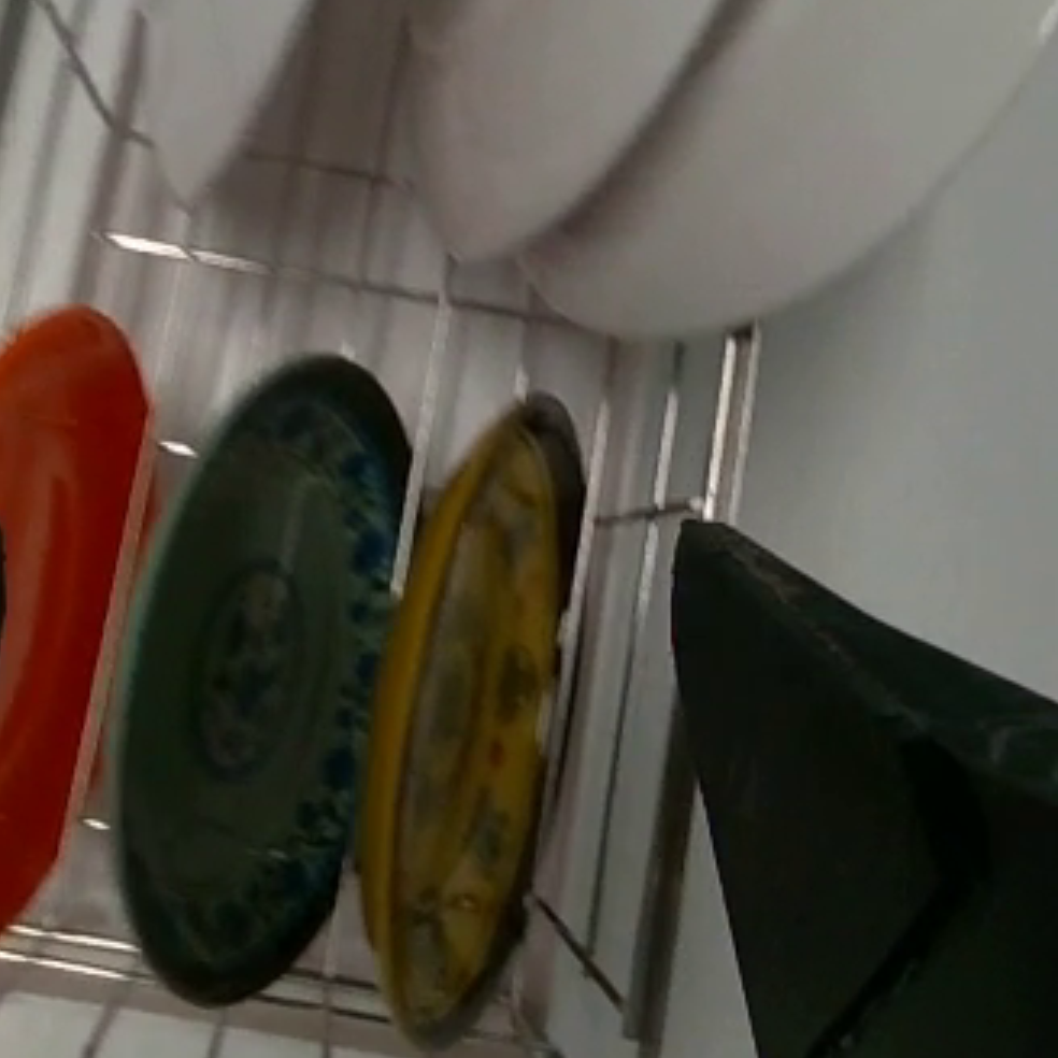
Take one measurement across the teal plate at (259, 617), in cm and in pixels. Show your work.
Real size ~ 13.9 cm
Edge pixels: (196, 1000), (300, 364)
Size in pixels = sqrt((300 - 196)**2 + (1000 - 364)**2) = 644 px
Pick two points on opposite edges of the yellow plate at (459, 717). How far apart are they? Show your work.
Real size ~ 13.4 cm
Edge pixels: (419, 1042), (503, 419)
Size in pixels = sqrt((503 - 419)**2 + (1042 - 419)**2) = 629 px
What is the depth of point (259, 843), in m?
0.315
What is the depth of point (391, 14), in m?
0.416
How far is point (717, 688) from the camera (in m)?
0.128
